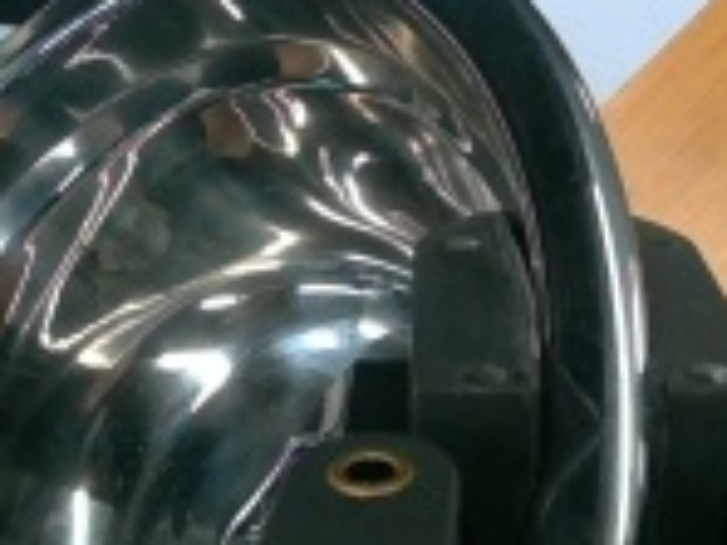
Depth reading at point 76,31, in millimeters? Answer in a sentence.

The camera is 174 millimetres from point 76,31.

How do point 626,149 and the bowl near 135,316 compare, which is closer to the camera? Tell me briefly.

Going with the bowl near 135,316.

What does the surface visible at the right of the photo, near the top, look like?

It is a light brown surface that looks like wood.

Which of these two is further from the camera: point 267,139, point 695,493? Answer in a sentence.

The more distant is point 267,139.

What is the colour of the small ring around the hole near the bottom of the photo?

The ring is a gold or brass colour.

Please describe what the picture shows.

The picture is a blurry close-up of a shiny, curved metallic object resembling a bowl, with dark gripper parts on either side of its rim and a brown wood-like surface behind it.

Tell me the distance from the camera to point 149,218. I need it in millimeters. Answer in a sentence.

I'd estimate 181 millimetres.

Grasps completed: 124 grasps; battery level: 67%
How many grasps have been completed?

A total of 124 grasps have been completed.

